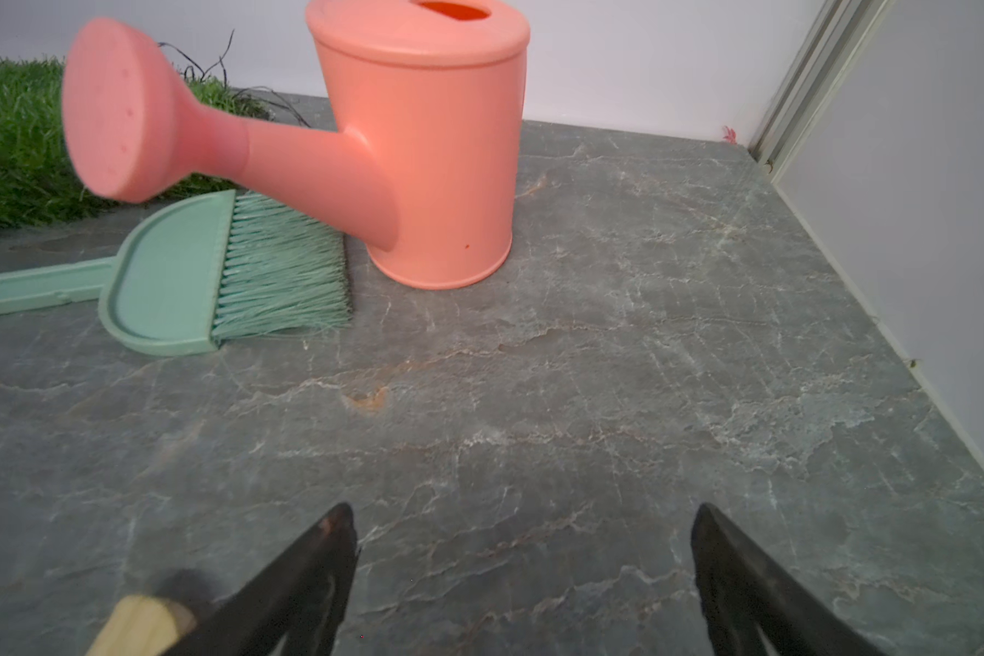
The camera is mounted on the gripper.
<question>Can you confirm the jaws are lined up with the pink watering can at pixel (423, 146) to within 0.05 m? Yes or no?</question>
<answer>No</answer>
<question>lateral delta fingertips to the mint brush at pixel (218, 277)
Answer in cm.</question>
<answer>16.5 cm to the left or so.</answer>
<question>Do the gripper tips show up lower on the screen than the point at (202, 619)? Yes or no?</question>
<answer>No.</answer>
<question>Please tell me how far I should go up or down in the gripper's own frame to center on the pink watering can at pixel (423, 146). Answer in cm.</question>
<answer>Go 7.9 cm up.</answer>
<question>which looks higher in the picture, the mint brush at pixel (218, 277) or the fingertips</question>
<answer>The mint brush at pixel (218, 277) is higher in the picture.</answer>
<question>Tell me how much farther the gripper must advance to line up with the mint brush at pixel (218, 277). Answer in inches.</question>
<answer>4.9 in from the fingertips.</answer>
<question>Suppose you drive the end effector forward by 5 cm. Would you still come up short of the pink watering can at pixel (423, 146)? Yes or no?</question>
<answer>Yes</answer>
